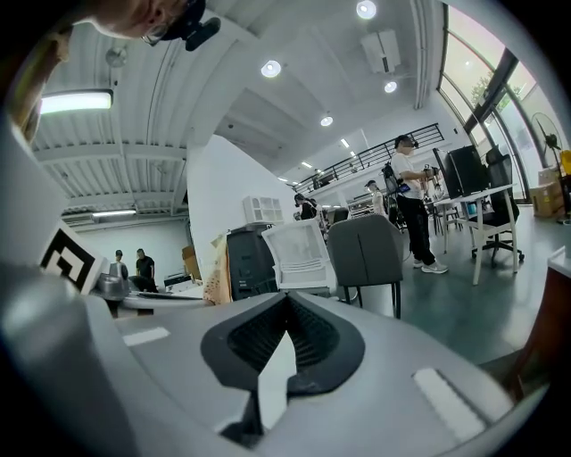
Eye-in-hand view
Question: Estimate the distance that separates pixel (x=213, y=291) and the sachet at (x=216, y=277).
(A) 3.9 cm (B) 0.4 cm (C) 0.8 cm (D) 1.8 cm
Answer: D

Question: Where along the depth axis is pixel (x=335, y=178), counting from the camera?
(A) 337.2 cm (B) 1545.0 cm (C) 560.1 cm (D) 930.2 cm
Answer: C

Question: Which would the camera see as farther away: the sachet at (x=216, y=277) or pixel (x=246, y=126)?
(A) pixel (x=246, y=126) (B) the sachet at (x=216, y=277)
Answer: A

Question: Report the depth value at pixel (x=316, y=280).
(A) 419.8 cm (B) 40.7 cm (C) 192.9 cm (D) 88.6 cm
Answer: D

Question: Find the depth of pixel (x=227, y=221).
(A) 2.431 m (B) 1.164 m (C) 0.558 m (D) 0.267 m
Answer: A

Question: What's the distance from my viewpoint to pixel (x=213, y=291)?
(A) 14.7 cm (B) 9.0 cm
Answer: A

